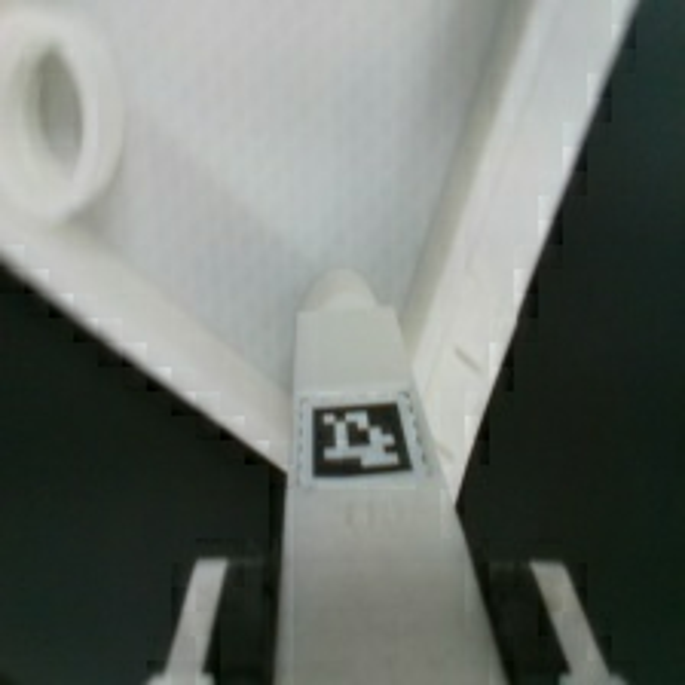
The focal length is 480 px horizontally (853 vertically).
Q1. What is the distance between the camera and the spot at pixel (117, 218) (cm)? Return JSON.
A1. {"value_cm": 17.0}

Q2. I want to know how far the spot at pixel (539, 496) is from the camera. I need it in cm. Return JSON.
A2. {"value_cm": 20.6}

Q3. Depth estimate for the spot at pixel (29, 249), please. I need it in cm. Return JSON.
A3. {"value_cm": 14.7}

